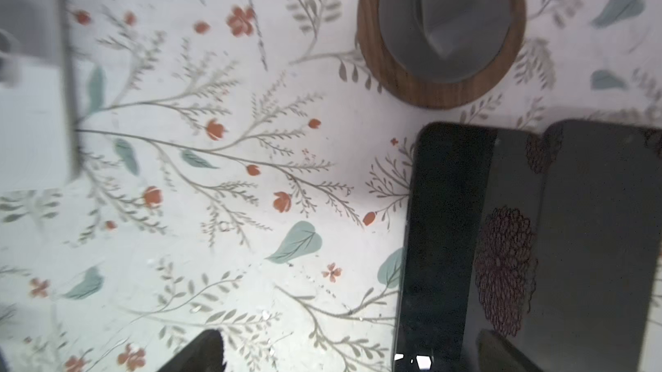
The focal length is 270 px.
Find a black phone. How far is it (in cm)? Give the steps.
Position in the image: (535, 221)
Opposite edges: (404, 245), (654, 272)
Apparent size = √((654 - 404)² + (272 - 245)²) = 251 px
Real size ≈ 14.1 cm
Distance from the camera = focal length × real size / apparent size = 270 × 14.1 / 251 = 15.2 cm
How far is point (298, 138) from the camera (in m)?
0.161
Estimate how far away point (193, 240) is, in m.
0.164
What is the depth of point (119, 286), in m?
0.166
